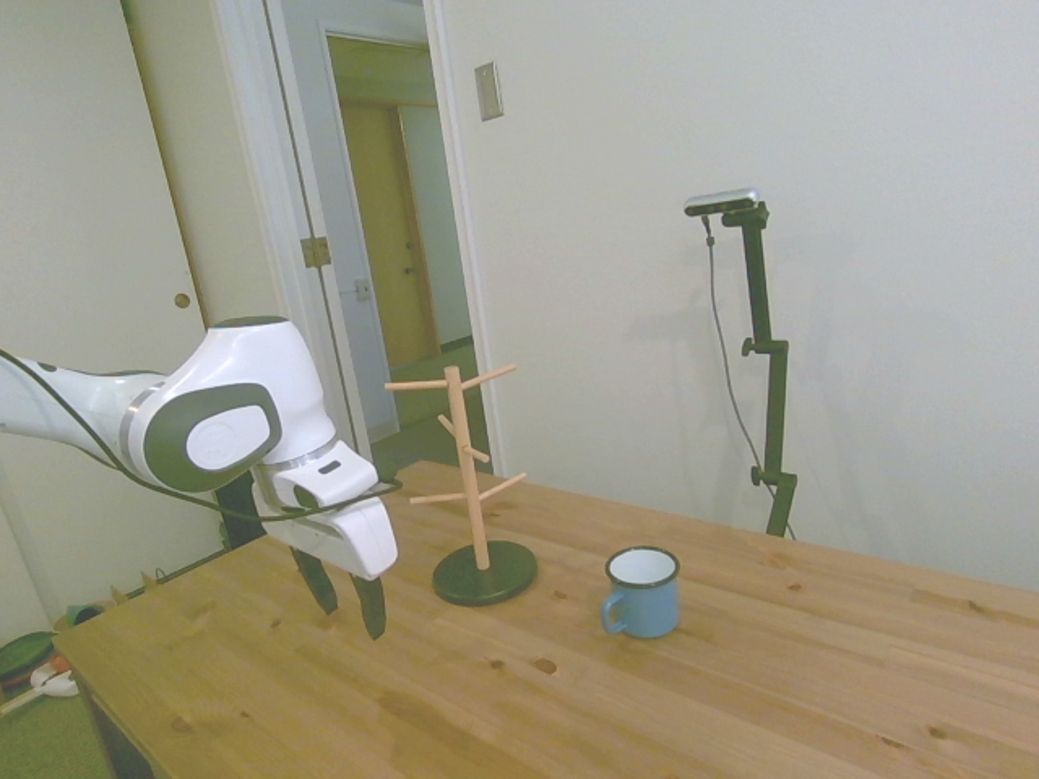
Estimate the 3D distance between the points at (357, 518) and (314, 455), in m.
0.075
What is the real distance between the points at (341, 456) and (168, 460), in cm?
15.9
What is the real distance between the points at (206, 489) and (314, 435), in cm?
10.7
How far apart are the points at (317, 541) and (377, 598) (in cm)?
8.6
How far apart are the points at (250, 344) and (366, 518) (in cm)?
18.8
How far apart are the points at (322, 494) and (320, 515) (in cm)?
3.2
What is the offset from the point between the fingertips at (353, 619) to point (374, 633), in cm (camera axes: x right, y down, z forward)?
3.2, 0.2, -3.7
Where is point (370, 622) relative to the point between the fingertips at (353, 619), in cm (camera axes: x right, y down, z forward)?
3.0, -1.3, -4.5
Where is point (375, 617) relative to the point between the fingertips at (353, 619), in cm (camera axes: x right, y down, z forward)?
3.4, -1.6, -4.1
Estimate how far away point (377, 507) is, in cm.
61.1
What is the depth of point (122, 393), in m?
0.571
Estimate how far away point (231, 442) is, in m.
0.535
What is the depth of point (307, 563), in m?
0.709
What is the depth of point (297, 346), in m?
0.599
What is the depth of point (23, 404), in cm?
52.1
